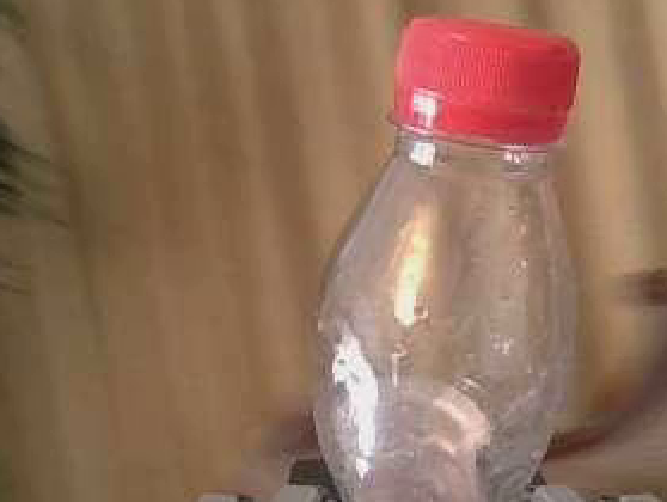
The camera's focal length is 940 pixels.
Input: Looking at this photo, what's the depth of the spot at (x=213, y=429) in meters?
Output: 2.25 m
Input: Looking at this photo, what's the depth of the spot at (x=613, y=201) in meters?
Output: 1.88 m
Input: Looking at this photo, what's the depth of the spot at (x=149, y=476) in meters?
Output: 2.33 m
